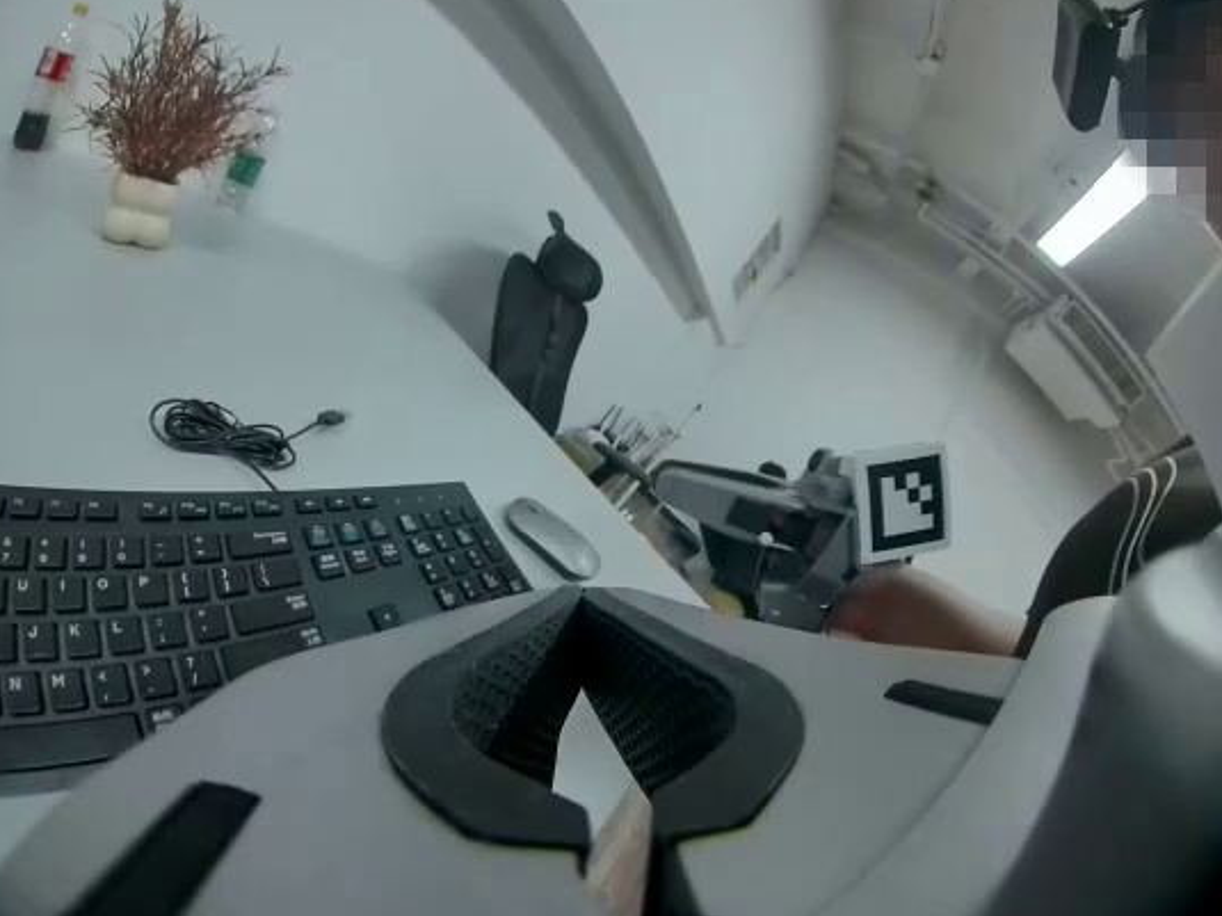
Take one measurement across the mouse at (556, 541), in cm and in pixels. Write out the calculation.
Real span ≈ 10.8 cm
Edge pixels: (510, 503), (596, 575)
Span in pixels = √((596 − 510)² + (575 − 503)²) = 112 px
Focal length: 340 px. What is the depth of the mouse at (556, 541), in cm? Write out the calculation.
Distance from the camera = focal length × real span / span in pixels = 340 × 10.8 / 112 = 32.8 cm
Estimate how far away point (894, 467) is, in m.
0.157
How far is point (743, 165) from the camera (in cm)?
121.4
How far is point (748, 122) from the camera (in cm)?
103.6
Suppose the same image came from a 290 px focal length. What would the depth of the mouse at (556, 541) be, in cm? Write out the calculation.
Distance from the camera = focal length × real span / span in pixels = 290 × 10.8 / 112 = 28.0 cm
